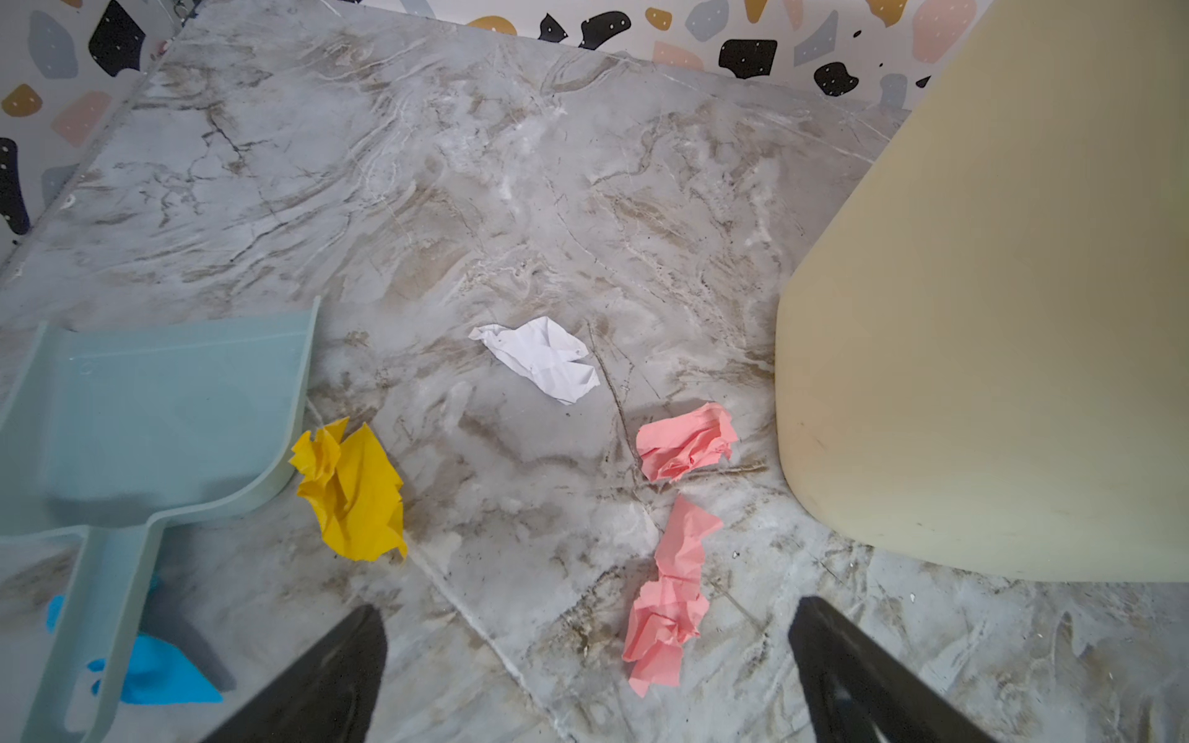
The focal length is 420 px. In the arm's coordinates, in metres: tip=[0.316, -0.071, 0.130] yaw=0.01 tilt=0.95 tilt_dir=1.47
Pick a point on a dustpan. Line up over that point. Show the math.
Dustpan: pixel (150, 424)
Going straight down, the gripper lands at: (545, 628)
Error right in the image ≈ -0.204 m
Error up in the image ≈ 0.089 m
Image right, in the arm's axes = (cos(yaw), sin(yaw)) = (cos(0.01), sin(0.01)) = (1.000, 0.010)
Image up, in the arm's axes = (-sin(yaw), cos(yaw)) = (-0.010, 1.000)
Move = error right * image right + error up * image up = -0.204 * (1.000, 0.010) + 0.089 * (-0.010, 1.000) = (-0.205, 0.087) m
New position = tip + move = (0.316, -0.071) + (-0.205, 0.087) = (0.111, 0.016) m
Length of the move = sqrt((-0.205)^2 + 0.087^2) = 0.223 m
Lined up before the move (within 0.02 m)? 0.223 >= 0.02, so no
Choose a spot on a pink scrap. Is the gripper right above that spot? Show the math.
Pink scrap: pixel (687, 442)
Going straight down, the gripper lands at: (545, 628)
Error right in the image ≈ 0.077 m
Error up in the image ≈ 0.086 m
Image right, in the arm's axes = (cos(yaw), sin(yaw)) = (cos(0.01), sin(0.01)) = (1.000, 0.010)
Image up, in the arm's axes = (-sin(yaw), cos(yaw)) = (-0.010, 1.000)
Move = error right * image right + error up * image up = 0.077 * (1.000, 0.010) + 0.086 * (-0.010, 1.000) = (0.076, 0.087) m
New position = tip + move = (0.316, -0.071) + (0.076, 0.087) = (0.392, 0.016) m
Length of the move = sqrt(0.076^2 + 0.087^2) = 0.116 m
Lined up (within 0.02 m)? 0.116 >= 0.02, so no
